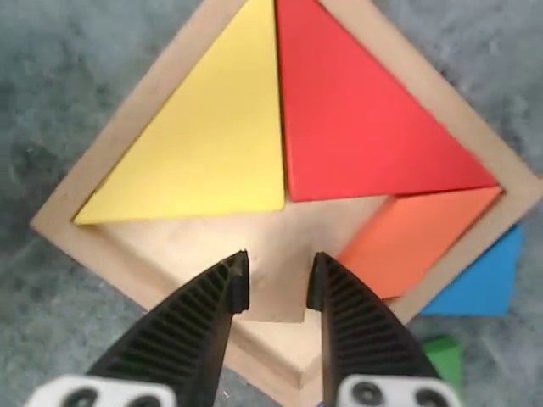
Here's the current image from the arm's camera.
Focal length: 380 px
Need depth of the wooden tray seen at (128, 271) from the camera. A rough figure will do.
Approximately 13 centimetres.
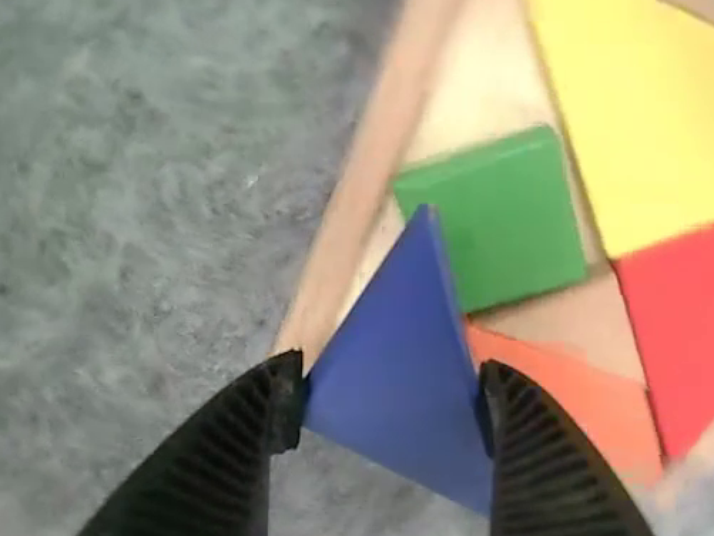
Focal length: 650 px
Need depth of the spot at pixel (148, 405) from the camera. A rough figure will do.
Approximately 18 centimetres.
